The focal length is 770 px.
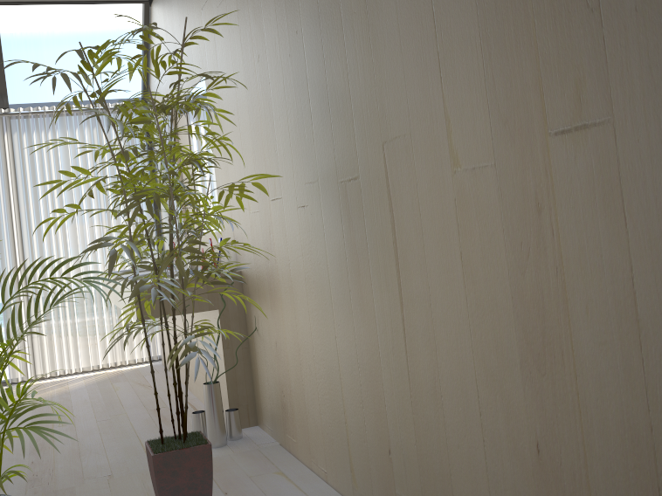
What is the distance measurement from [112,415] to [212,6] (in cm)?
237

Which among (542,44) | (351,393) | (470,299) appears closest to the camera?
(542,44)

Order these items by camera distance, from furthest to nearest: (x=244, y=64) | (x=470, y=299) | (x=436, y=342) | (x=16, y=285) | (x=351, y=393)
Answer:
(x=16, y=285)
(x=244, y=64)
(x=351, y=393)
(x=436, y=342)
(x=470, y=299)

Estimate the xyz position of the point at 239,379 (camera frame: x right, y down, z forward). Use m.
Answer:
(-0.45, 0.65, 3.86)

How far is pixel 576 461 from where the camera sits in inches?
59.2

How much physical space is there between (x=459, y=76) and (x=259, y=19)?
159cm

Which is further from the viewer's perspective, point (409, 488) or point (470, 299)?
point (409, 488)

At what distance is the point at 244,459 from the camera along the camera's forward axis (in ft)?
11.0

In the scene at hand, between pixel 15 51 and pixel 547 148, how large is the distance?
15982 mm

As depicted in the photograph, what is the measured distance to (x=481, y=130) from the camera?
1664 millimetres

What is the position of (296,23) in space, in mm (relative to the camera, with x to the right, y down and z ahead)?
(-121, -794, 2686)

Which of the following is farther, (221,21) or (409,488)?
(221,21)

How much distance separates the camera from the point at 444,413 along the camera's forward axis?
199 cm

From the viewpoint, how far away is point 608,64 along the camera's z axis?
128cm

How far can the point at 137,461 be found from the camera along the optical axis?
349 cm

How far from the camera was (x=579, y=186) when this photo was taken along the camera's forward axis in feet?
4.56

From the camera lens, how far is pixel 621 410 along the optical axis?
1368 mm

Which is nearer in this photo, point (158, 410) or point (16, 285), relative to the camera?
point (158, 410)

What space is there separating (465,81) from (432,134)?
0.20 meters

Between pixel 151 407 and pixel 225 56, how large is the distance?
7.03 feet

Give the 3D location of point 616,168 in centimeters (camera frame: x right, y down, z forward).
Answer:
(48, -13, 130)

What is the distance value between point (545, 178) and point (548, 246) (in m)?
0.13

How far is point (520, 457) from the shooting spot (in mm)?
1687
